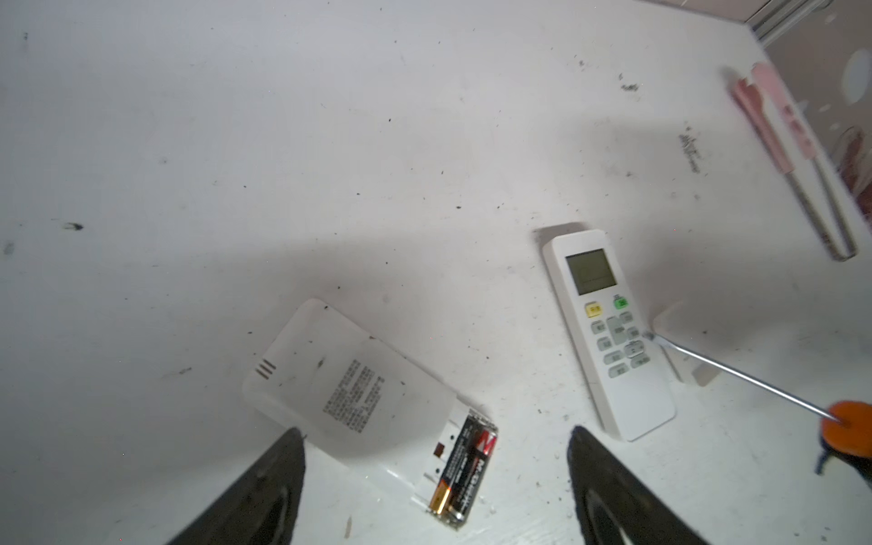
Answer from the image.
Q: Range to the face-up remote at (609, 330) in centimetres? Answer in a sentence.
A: The face-up remote at (609, 330) has a depth from the camera of 20.7 centimeters.
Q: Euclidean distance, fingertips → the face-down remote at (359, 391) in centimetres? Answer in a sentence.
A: From the fingertips, the distance to the face-down remote at (359, 391) comes to 6.7 centimeters.
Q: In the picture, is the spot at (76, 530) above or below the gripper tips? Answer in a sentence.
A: In the picture, the spot at (76, 530) is below the gripper tips.
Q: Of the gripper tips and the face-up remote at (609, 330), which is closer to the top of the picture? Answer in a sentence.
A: The face-up remote at (609, 330) is nearer the top of the picture than the gripper tips.
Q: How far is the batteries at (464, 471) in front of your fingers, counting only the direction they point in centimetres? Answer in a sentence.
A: Only counting the approach direction, the batteries at (464, 471) are forward of the fingertip plane by 3.5 centimeters.
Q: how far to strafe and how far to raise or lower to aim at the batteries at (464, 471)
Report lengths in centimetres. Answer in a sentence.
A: You point straight at the batteries at (464, 471) after moving 1.7 centimeters to the right and 7.1 centimeters down.
